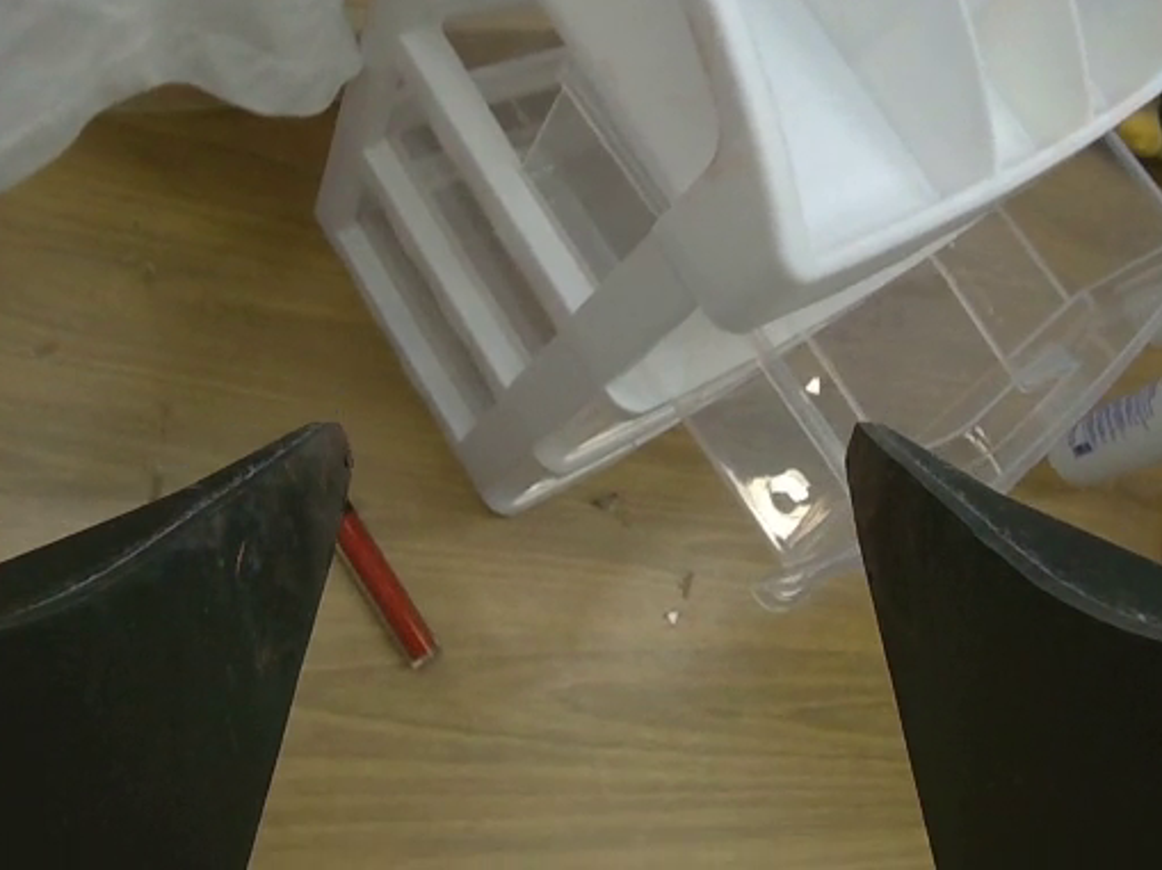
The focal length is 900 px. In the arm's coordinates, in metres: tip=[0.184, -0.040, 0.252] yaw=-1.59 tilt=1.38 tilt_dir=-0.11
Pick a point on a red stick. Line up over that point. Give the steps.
Red stick: pixel (361, 551)
Where the gripper would land: (356, 645)
Error right in the image: about -0.004 m
Error up in the image: about 0.034 m
Image right, in the arm's axes = (cos(yaw), sin(yaw)) = (cos(-1.59), sin(-1.59)) = (-0.019, -1.000)
Image up, in the arm's axes = (-sin(yaw), cos(yaw)) = (1.000, -0.019)
Move = error right * image right + error up * image up = -0.004 * (-0.019, -1.000) + 0.034 * (1.000, -0.019) = (0.034, 0.003) m
Target = tip + move = (0.184, -0.040) + (0.034, 0.003) = (0.218, -0.037) m
Length of the move = sqrt(0.034^2 + 0.003^2) = 0.034 m
Lined up already (within 0.02 m)? 0.034 >= 0.02, so no
